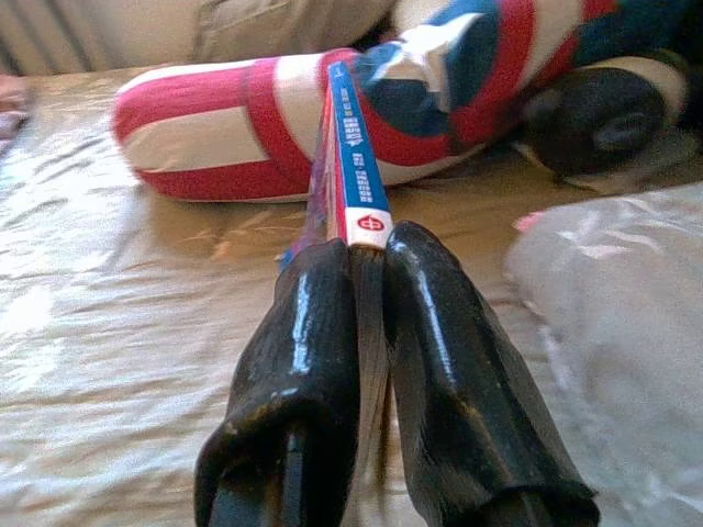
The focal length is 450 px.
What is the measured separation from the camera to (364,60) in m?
0.61

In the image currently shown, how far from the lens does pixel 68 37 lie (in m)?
1.25

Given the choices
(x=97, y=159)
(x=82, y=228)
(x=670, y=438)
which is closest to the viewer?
(x=670, y=438)

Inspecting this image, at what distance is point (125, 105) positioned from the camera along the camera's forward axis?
0.66m

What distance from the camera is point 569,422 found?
413 millimetres

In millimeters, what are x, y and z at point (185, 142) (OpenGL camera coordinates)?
(-229, 166, -626)

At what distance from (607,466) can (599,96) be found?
443 mm

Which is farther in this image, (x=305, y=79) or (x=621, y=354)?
(x=305, y=79)

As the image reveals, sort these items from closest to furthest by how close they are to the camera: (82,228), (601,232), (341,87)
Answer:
(341,87)
(601,232)
(82,228)

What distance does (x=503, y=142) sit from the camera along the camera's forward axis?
75.9 centimetres

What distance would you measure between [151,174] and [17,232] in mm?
270

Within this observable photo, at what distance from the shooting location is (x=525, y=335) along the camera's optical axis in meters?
0.49

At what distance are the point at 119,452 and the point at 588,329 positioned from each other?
473 mm

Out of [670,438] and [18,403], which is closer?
[670,438]

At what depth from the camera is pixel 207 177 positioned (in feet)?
2.13

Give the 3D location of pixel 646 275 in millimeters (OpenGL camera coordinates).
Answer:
(282, -15, -406)

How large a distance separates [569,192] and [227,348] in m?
0.54

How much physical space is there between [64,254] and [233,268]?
0.28 metres

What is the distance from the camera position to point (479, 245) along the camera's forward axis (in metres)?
0.60

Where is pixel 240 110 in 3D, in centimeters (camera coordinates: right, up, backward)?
(-14.5, 20.4, -60.2)

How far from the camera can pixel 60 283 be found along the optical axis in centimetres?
63.0

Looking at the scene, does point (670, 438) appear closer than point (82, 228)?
Yes

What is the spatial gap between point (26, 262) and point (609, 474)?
0.79 meters
